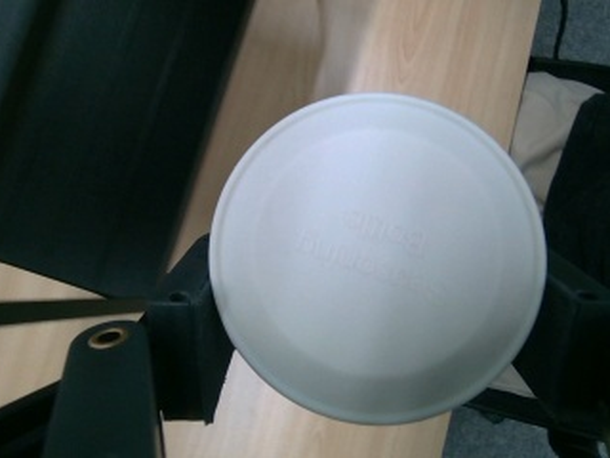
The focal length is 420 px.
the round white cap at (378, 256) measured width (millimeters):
64
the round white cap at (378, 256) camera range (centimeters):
8.2
